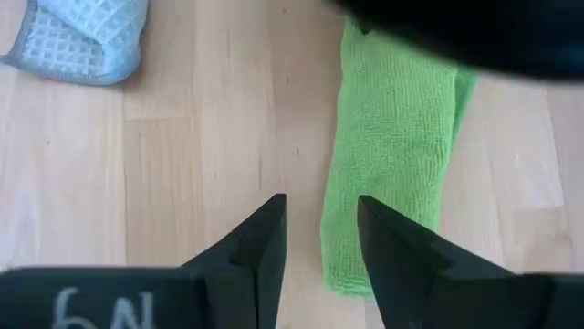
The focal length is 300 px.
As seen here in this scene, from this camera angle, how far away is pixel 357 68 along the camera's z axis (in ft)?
0.594

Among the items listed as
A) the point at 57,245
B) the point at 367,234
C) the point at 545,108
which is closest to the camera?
the point at 367,234

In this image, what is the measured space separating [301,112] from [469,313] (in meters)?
0.152

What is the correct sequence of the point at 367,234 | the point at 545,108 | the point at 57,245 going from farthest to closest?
the point at 545,108, the point at 57,245, the point at 367,234

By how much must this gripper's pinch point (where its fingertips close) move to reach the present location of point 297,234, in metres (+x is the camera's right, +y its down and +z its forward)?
(-0.007, 0.023, 0.071)

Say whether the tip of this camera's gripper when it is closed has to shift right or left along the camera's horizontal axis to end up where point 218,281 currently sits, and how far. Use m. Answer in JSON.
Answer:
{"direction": "left", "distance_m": 0.023}

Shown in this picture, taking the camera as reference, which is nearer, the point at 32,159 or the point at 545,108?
the point at 32,159

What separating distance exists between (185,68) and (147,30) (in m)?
0.034

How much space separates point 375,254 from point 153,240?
136 mm

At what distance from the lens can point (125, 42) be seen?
0.167 metres

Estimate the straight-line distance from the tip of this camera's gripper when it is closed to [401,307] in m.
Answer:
0.043

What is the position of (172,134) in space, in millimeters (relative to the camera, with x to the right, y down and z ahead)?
(-73, -19, 180)

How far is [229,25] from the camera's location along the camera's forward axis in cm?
19.0

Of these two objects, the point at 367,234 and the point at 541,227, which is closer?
the point at 367,234

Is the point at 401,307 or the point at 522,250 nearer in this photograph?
the point at 401,307

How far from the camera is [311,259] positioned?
17.9 centimetres

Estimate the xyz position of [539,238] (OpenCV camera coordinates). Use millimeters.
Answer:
(162, 48, 192)

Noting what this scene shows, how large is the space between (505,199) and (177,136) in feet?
0.704

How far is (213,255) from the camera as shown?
0.212ft

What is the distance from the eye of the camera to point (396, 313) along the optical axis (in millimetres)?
76

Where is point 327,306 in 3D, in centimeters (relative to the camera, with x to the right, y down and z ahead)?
(2.1, 8.4, 17.7)

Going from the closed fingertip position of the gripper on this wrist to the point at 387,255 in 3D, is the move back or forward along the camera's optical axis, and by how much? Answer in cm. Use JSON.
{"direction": "back", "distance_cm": 2.9}

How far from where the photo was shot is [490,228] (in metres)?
0.190

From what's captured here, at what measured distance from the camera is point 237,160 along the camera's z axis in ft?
0.597

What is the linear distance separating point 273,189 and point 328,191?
0.111 feet

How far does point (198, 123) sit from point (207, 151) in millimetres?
18

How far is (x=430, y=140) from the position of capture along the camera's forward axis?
173 millimetres
